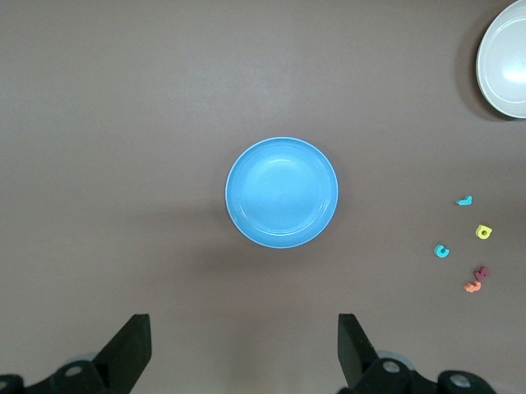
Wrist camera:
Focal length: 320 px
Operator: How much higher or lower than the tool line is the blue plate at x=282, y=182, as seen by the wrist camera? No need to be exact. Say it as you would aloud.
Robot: two inches up
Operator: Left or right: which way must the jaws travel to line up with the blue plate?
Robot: right
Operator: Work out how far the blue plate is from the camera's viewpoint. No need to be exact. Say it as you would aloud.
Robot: twenty-two inches
